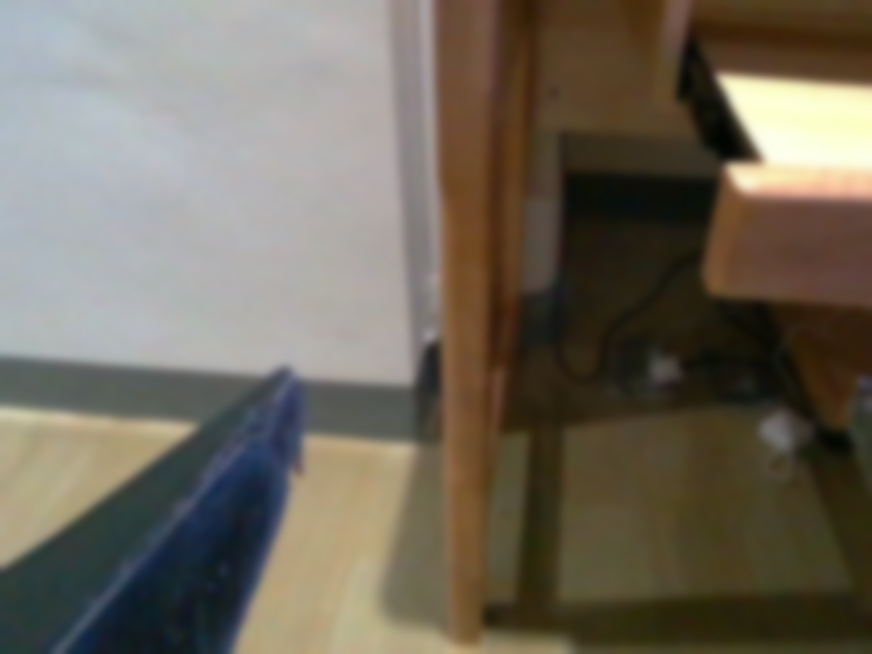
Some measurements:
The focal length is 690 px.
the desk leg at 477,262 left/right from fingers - left: 35 mm
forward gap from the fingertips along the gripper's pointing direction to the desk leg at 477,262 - 355 mm
